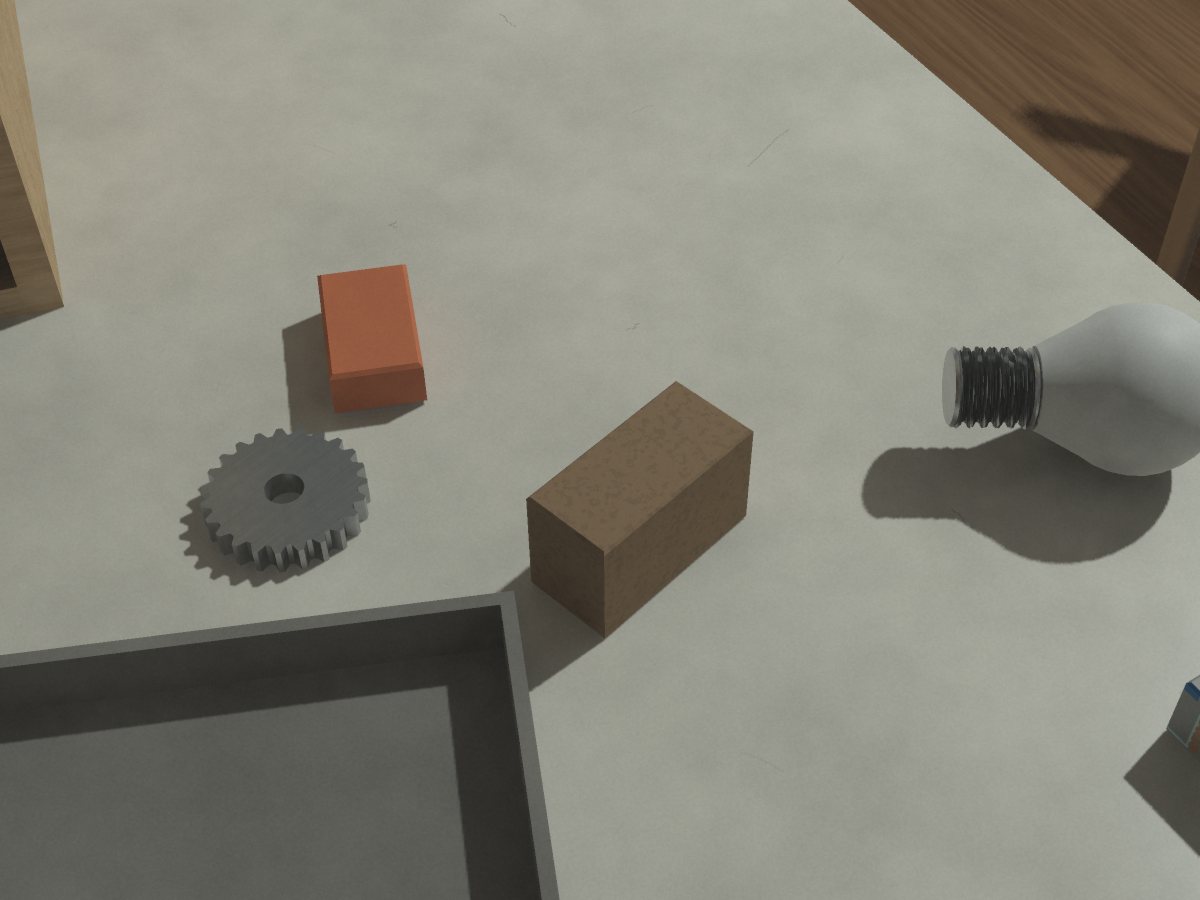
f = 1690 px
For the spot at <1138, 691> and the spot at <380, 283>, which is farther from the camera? spot at <380, 283>
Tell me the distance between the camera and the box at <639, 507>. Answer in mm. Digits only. 474
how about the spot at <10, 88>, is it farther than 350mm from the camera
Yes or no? yes
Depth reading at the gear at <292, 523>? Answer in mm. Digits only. 511
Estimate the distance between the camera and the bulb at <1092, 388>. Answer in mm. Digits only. 502
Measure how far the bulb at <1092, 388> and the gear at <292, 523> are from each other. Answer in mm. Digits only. 243
